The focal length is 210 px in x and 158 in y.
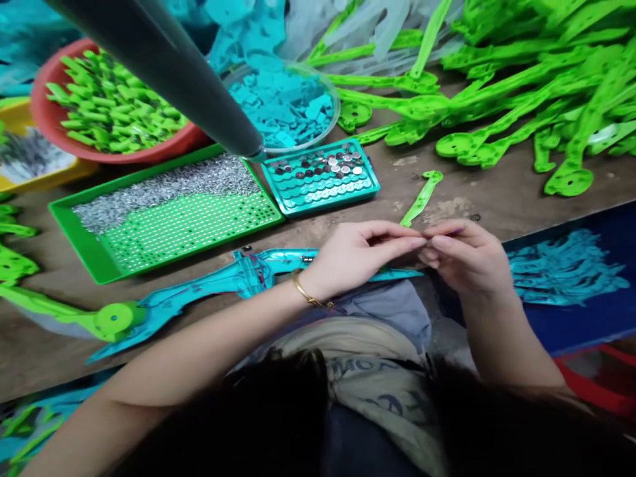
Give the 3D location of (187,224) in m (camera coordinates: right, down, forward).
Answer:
(-0.175, -0.025, 0.313)

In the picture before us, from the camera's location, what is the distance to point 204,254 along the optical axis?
322mm

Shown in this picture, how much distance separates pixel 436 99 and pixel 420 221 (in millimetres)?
191

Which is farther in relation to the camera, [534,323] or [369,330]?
[534,323]

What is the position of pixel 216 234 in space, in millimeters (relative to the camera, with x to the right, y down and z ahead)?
(-136, -8, 309)

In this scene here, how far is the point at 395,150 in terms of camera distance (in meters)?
0.292

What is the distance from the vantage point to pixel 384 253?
175 millimetres

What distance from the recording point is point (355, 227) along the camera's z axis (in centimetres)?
18.2

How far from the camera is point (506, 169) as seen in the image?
27.3 centimetres

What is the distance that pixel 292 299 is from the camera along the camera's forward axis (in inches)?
7.29

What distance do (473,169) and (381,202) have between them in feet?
0.489

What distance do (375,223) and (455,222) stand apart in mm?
77

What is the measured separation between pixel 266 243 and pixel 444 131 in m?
0.337

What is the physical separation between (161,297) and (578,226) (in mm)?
1130

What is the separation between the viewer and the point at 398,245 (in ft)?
0.600

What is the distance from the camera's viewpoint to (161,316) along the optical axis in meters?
0.310

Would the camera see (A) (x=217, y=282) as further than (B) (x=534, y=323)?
No

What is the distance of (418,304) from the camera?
38.7 centimetres

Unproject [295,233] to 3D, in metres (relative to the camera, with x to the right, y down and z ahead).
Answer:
(-0.030, -0.009, 0.306)

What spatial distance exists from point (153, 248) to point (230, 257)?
0.102 metres
